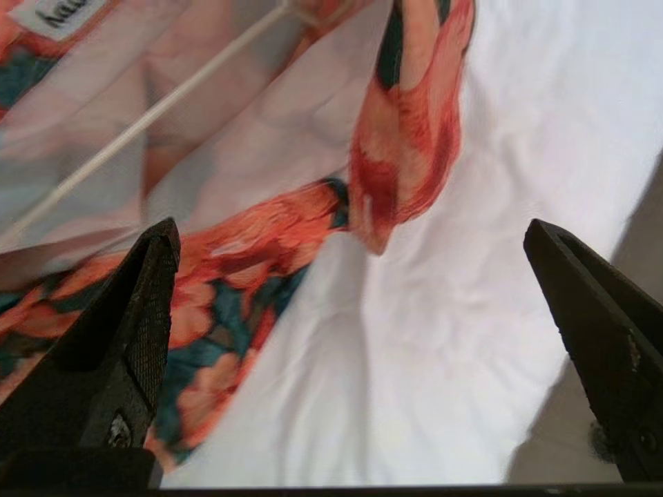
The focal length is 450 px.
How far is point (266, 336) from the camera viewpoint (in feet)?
1.41

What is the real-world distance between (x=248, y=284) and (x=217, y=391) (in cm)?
10.9

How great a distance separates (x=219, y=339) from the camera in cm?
43.0

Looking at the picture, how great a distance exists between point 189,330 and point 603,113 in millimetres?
442

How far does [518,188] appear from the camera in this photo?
0.42 meters

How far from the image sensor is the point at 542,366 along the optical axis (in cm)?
42.5

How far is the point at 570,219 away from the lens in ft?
1.36

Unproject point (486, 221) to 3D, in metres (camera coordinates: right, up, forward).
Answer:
(0.147, 0.025, 0.426)

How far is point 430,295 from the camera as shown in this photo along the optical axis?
16.89 inches

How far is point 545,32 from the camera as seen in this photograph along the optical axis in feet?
1.37

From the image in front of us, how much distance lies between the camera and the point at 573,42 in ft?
1.36

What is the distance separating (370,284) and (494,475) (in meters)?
0.21

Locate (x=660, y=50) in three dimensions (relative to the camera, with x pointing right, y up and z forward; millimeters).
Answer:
(302, 182, 409)

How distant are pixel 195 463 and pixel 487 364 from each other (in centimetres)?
30.2

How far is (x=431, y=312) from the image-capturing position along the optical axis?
1.408 feet

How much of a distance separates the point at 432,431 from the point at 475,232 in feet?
0.65

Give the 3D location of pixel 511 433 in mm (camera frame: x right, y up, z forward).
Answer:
(169, -174, 418)

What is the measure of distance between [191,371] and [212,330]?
0.147 feet
